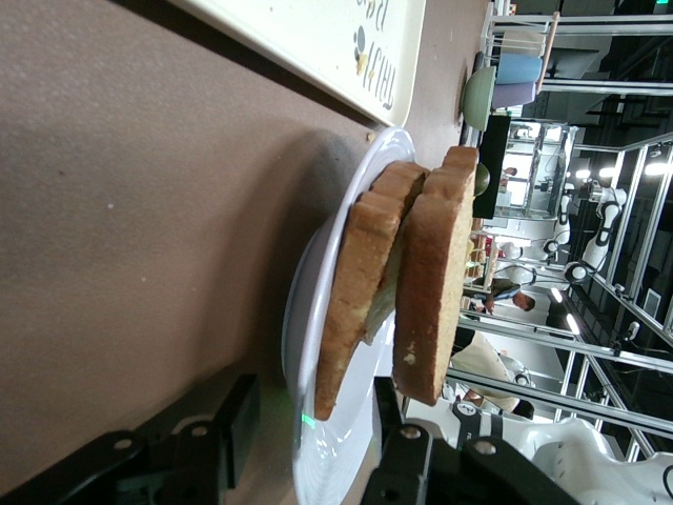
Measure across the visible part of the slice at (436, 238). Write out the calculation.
Actual size ≈ 12.5 cm
Edge pixels: (414, 398), (448, 153)
Size in the image = √((448 - 414)² + (398 - 153)²) = 247 px
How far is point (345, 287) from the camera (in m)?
0.165
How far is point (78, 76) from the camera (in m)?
0.084
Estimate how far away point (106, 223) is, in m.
0.097
